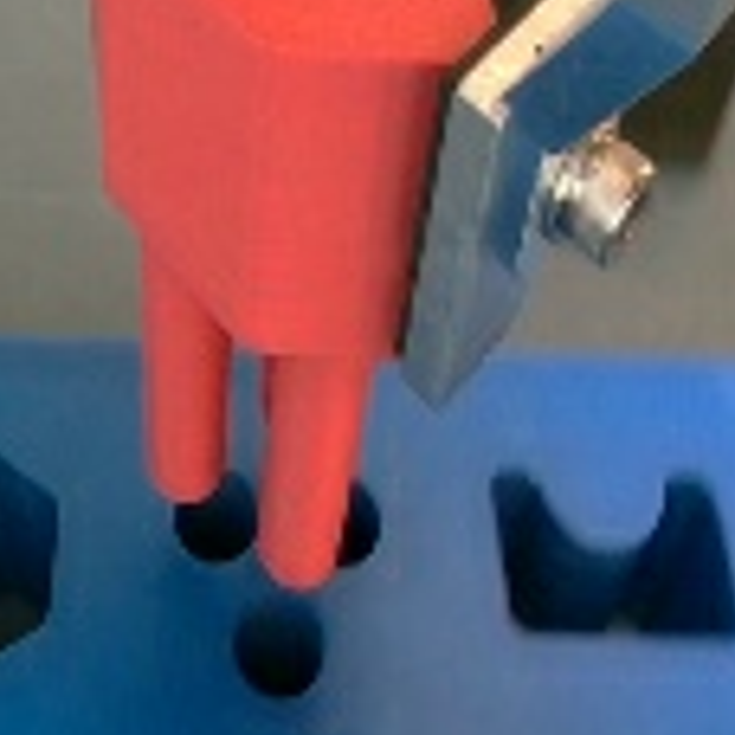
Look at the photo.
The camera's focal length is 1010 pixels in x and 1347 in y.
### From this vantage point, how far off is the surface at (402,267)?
About 5.6 inches.

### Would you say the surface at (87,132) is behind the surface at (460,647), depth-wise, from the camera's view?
Yep.

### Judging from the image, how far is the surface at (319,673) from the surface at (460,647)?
About 1.2 inches.

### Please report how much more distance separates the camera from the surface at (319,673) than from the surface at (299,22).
About 3.6 inches.

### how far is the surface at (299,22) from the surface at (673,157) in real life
About 10.8 inches.

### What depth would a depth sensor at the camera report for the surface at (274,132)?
About 4.9 inches.

